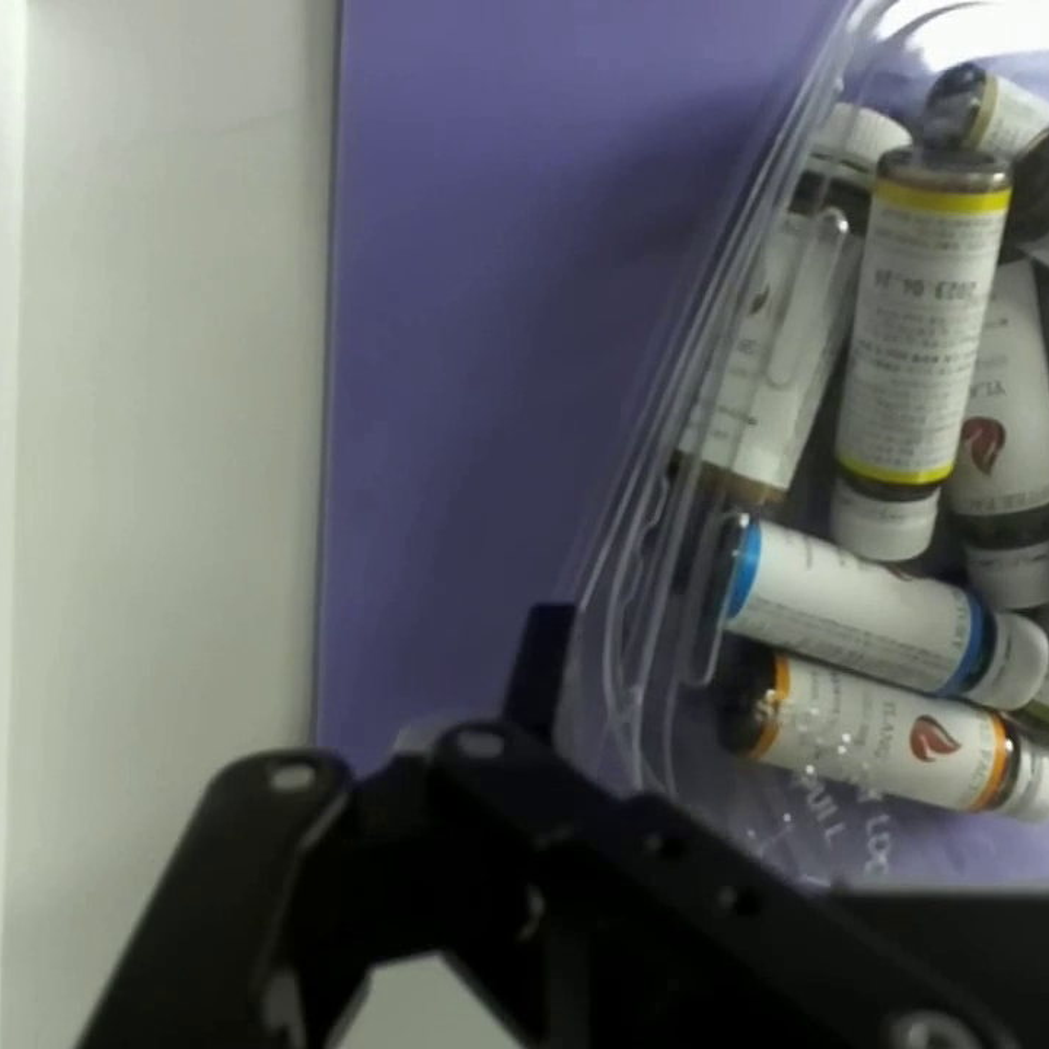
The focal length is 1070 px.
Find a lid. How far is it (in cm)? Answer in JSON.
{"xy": [883, 529], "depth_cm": 21.6}
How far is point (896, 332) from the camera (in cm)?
19.5
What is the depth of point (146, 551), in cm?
20.7
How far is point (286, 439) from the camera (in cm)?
20.9
